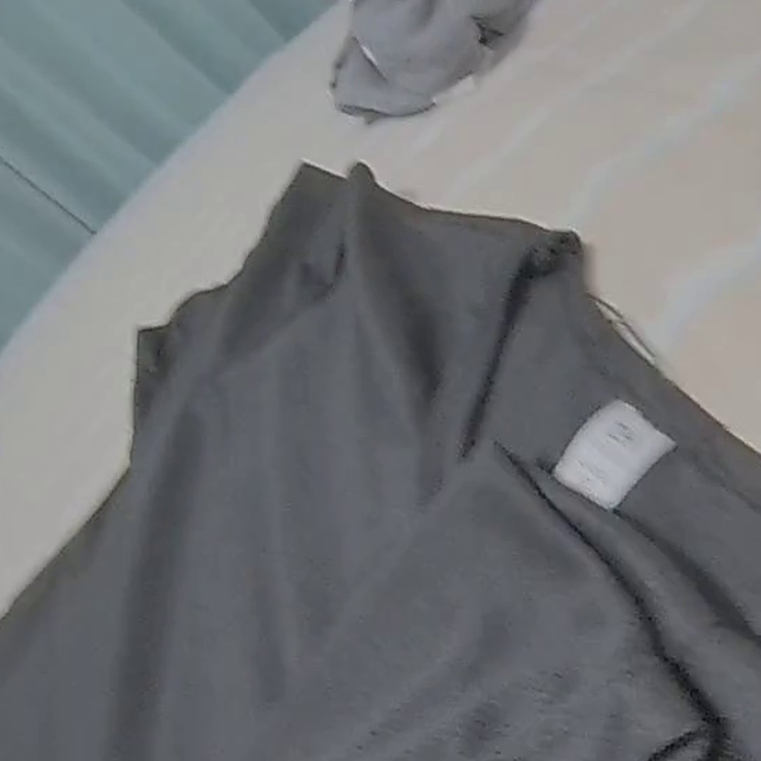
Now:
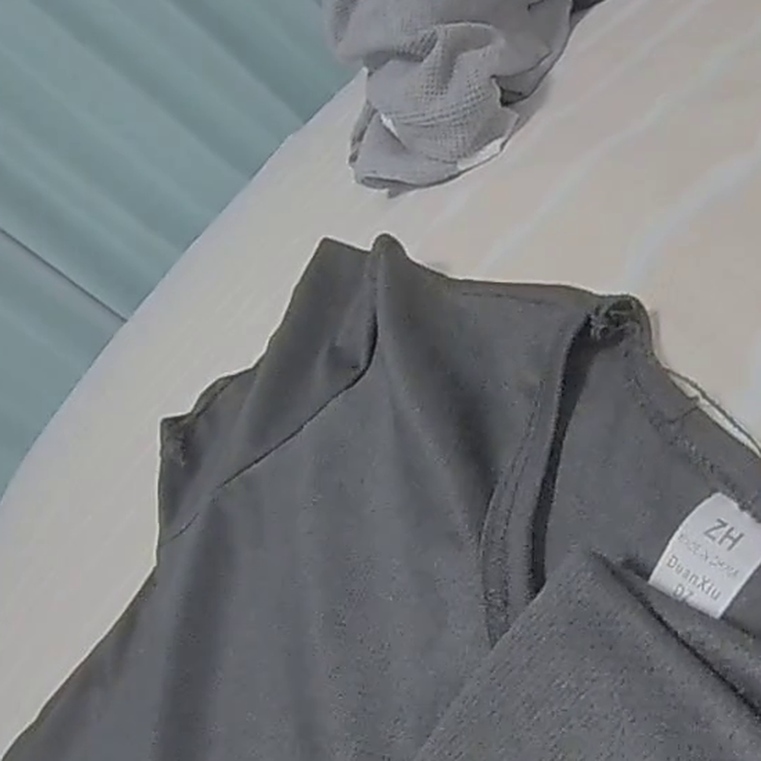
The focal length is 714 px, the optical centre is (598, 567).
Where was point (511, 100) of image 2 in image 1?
[488, 38]
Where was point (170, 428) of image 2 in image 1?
[145, 337]
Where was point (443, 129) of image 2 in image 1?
[421, 63]
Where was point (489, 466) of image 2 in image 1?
[436, 376]
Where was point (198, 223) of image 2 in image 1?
[177, 138]
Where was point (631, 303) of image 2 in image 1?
[572, 238]
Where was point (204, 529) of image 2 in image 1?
[175, 429]
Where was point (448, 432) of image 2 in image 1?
[402, 343]
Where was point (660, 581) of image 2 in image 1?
[562, 472]
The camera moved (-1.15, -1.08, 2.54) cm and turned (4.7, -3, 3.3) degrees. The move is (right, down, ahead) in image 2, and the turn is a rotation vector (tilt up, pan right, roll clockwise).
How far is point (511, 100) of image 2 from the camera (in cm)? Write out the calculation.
Match in image 1: (488, 38)
Lens distortion: too large to triangulate
Depth ~ 35.3 cm
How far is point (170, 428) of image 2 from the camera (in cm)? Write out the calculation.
Match in image 1: (145, 337)
Lens distortion: too large to triangulate
Depth ~ 34.0 cm
